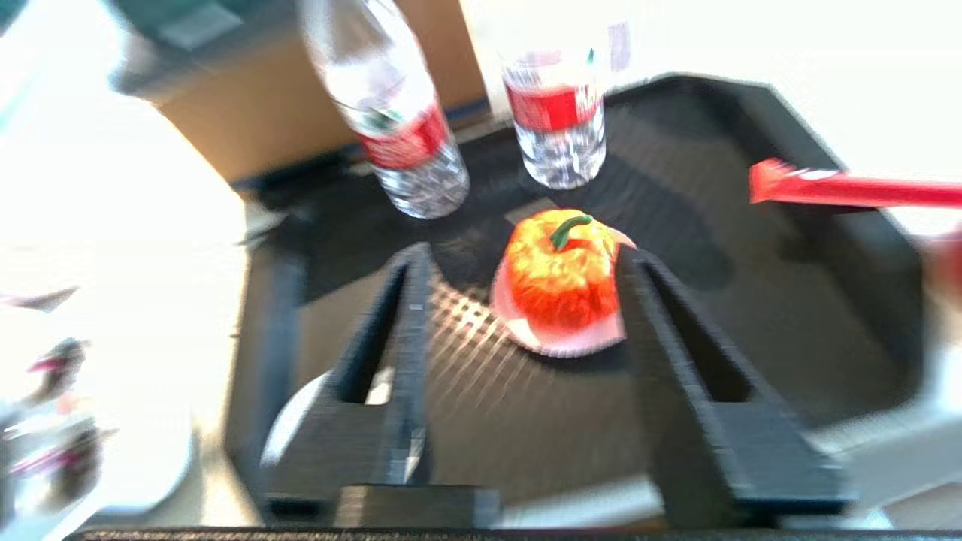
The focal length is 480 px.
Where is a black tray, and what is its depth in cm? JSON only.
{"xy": [788, 300], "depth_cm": 30.9}
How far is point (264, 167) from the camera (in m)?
0.47
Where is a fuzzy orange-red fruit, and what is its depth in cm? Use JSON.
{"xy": [560, 275], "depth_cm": 29.8}
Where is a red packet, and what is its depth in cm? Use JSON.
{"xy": [849, 191], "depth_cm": 28.5}
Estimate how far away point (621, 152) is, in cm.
40.9
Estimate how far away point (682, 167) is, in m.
0.39
